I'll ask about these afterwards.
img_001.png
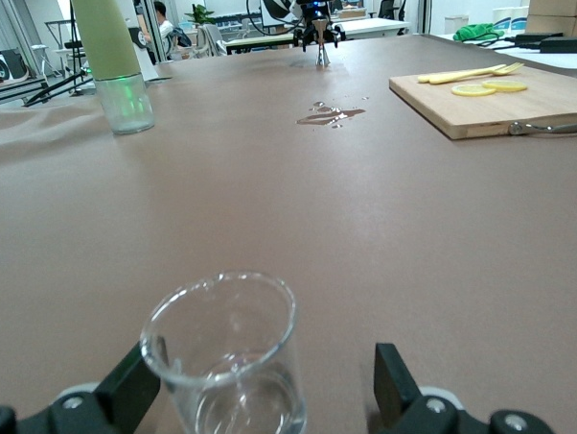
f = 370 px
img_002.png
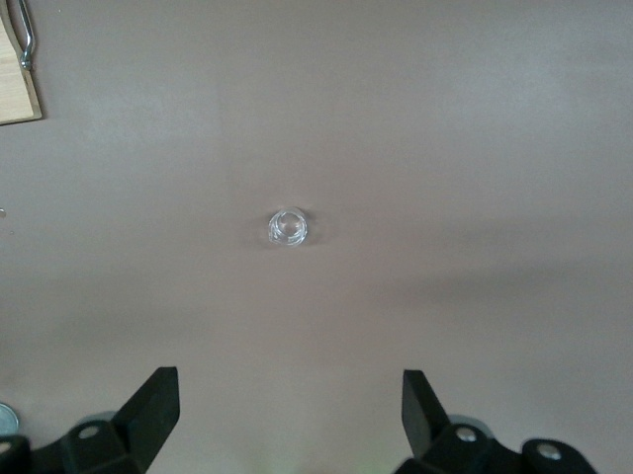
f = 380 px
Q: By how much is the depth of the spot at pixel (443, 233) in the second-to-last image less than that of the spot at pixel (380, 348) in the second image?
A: 0.345 metres
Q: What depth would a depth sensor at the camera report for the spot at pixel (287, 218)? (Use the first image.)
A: 0.286 metres
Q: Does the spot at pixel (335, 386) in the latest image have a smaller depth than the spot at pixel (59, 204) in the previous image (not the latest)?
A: No
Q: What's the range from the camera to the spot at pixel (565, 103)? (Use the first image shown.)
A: 0.420 metres
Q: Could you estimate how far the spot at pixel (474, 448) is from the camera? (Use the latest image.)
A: 0.098 metres
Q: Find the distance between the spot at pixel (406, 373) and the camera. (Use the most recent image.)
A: 0.145 metres
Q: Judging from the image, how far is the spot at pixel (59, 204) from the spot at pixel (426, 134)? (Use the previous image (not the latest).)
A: 0.394 metres
